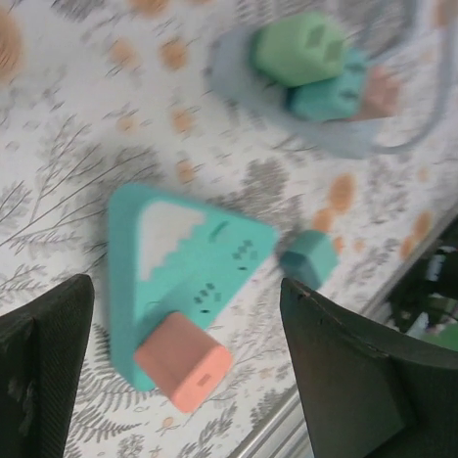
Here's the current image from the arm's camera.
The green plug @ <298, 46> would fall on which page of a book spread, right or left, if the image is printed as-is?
right
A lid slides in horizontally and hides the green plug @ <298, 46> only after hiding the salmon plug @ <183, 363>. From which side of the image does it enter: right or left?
left
